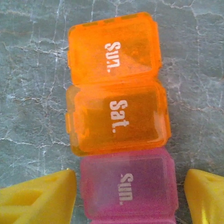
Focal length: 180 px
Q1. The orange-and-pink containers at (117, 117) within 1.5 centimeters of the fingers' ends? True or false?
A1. False.

